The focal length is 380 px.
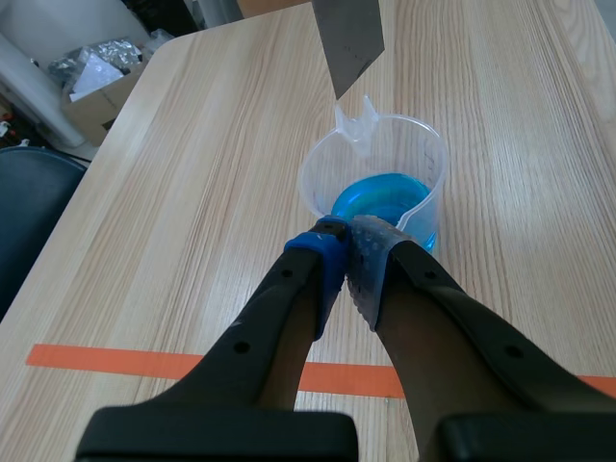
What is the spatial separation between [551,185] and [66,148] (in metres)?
2.357

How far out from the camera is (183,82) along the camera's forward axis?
54.7cm

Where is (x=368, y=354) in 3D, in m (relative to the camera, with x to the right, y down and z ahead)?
(0.039, 0.080, 0.259)

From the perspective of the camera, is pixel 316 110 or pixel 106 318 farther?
pixel 316 110

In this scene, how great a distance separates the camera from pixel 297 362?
0.083m

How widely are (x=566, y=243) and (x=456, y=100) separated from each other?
17.7cm

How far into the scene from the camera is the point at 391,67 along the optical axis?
1.388 feet

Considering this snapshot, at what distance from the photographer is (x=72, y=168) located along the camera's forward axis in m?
0.489

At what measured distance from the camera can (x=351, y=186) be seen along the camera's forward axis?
0.974 ft

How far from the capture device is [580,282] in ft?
0.798

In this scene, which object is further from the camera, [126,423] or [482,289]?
[482,289]

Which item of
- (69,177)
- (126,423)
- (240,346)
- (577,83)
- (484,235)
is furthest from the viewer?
(69,177)

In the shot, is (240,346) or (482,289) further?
(482,289)

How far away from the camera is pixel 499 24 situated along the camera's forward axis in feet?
1.343

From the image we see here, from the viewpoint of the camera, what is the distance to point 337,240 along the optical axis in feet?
0.339

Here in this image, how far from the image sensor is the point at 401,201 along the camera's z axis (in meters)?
0.284

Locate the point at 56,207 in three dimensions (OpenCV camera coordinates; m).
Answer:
(-0.329, -0.039, 0.483)

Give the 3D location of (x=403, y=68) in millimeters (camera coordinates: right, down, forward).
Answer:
(102, -187, 416)

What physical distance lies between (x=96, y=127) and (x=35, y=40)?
48.3cm

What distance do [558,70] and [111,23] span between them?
7.368 feet

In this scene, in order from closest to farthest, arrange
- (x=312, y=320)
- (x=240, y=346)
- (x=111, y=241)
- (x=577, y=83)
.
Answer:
(x=240, y=346) → (x=312, y=320) → (x=577, y=83) → (x=111, y=241)

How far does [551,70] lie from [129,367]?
460mm
